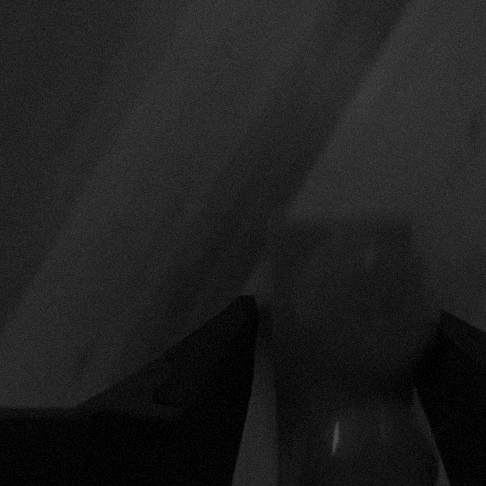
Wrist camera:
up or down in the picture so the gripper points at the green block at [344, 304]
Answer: up
